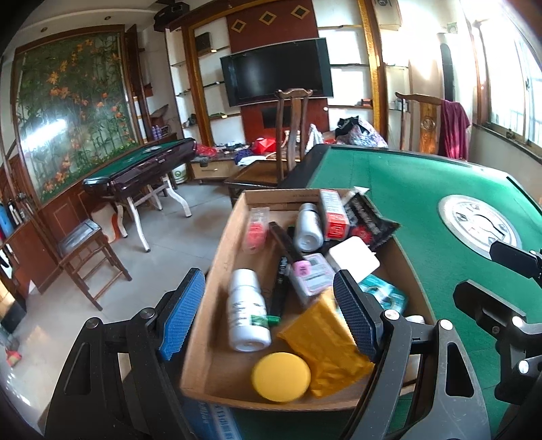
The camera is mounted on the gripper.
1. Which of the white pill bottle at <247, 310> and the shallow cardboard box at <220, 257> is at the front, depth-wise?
The white pill bottle.
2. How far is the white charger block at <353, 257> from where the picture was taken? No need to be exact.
209 millimetres.
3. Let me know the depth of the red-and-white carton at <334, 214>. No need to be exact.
260 millimetres.
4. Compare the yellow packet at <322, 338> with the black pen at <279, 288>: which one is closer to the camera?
The yellow packet.
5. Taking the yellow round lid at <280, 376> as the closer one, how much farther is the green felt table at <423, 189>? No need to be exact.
269 millimetres.
